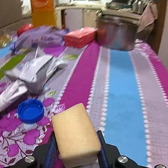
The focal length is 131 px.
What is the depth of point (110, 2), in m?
1.492
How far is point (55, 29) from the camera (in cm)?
36.5
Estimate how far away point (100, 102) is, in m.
0.202
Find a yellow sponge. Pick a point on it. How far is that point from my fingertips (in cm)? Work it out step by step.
Where the fingertips would meet: pixel (77, 137), depth ≈ 12.9 cm
Yellow sponge: pixel (76, 135), depth ≈ 9.7 cm
Forward = object depth − fingertip depth = 9.7 − 12.9 = -3.2 cm
Right of the fingertips ≈ -0.1 cm
Down from the fingertips ≈ -1.1 cm
Total distance = √(forward² + right² + down²) = √((-3.2)² + (-0.1)² + (-1.1)²) = 3.4 cm
